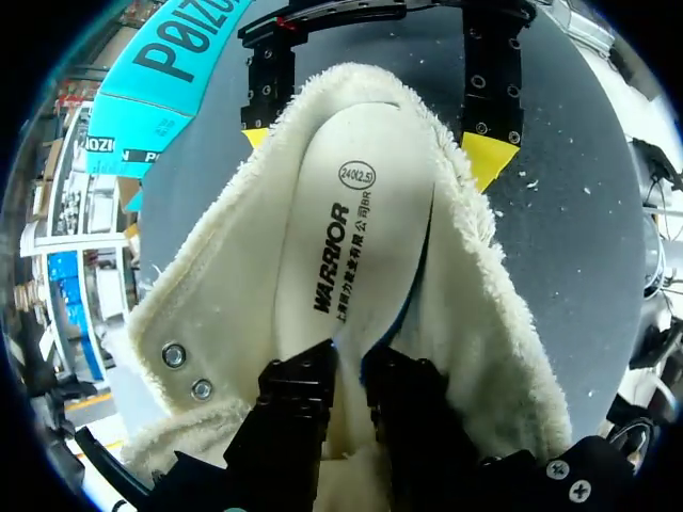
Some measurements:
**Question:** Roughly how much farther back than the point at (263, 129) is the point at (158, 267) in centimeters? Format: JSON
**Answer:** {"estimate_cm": 17.4}

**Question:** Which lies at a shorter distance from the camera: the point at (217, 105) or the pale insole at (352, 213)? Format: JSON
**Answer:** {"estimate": "pale insole at (352, 213)"}

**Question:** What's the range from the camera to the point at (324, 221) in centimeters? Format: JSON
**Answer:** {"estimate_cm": 8.9}

